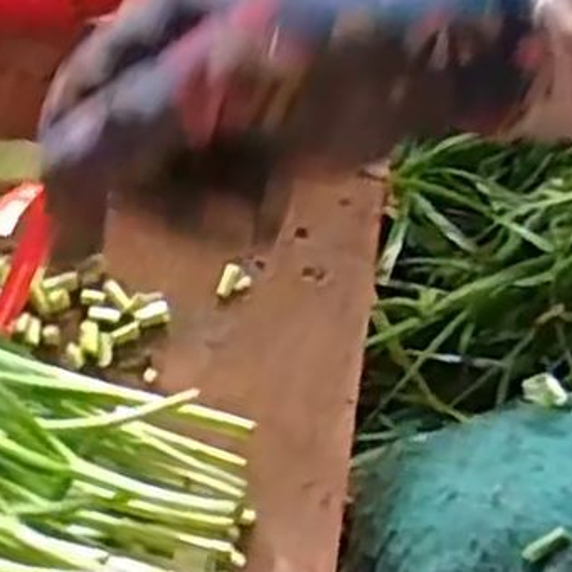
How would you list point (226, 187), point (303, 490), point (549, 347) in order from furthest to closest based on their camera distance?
point (549, 347)
point (303, 490)
point (226, 187)

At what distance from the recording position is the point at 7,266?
46.5cm

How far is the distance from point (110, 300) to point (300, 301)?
7.8 centimetres

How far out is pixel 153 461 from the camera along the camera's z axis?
0.395 meters

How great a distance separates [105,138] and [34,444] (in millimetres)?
123

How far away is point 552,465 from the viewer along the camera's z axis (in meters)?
0.465

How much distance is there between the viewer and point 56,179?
0.974 feet

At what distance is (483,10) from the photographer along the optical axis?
0.324 m

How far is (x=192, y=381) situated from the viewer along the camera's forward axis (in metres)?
0.462

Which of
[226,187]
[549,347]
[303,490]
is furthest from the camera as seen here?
[549,347]

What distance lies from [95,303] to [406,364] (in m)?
0.305

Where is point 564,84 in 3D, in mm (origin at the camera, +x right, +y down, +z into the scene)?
(82, -60, 345)

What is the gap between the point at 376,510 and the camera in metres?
0.481

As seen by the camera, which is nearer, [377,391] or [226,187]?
[226,187]

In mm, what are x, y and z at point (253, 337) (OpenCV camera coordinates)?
(-14, 21, 472)

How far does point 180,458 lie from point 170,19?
16.0 cm

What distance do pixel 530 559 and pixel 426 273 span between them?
33.8cm

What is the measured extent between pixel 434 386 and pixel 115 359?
301mm

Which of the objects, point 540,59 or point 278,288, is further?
point 278,288

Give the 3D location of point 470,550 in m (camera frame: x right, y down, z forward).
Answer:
(0.066, 0.095, 0.436)

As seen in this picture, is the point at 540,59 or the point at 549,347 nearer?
the point at 540,59

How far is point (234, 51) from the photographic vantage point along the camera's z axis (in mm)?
294

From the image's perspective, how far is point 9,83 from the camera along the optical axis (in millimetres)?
506
